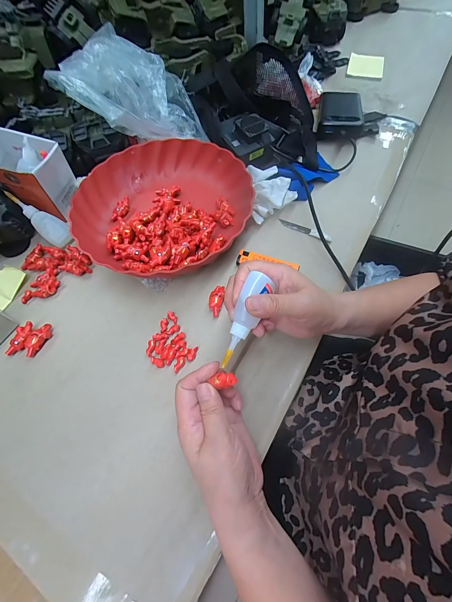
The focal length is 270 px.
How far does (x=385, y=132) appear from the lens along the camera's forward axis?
1.588 ft

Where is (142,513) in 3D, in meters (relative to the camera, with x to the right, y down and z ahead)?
(-0.076, 0.194, 0.253)

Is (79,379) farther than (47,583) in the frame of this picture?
Yes

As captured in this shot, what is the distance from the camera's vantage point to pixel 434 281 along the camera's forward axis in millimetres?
317

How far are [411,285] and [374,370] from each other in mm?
147

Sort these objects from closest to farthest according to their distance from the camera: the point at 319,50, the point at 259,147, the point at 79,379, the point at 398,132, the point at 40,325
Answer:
the point at 79,379
the point at 40,325
the point at 259,147
the point at 398,132
the point at 319,50

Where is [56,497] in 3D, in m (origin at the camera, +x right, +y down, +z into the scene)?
(-0.159, 0.184, 0.260)

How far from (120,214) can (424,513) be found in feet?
1.481

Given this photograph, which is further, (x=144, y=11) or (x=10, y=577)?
(x=144, y=11)

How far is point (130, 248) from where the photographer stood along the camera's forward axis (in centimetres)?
35.2

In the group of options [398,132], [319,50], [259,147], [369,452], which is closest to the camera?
[369,452]

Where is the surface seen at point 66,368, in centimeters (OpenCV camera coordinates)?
(-18.8, 7.9, 32.3)

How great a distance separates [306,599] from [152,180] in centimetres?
51.8

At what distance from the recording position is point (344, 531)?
0.643ft

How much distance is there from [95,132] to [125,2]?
344mm

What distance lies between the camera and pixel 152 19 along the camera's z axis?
0.571 m

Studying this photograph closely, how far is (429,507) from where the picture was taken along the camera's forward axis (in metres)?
0.151

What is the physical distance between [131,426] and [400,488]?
236 millimetres

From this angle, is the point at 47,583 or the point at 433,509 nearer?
the point at 433,509

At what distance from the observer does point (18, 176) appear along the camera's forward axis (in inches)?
13.61

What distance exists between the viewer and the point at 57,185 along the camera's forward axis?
0.397 meters

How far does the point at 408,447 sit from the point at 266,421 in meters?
0.132

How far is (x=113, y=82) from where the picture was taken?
1.226 ft
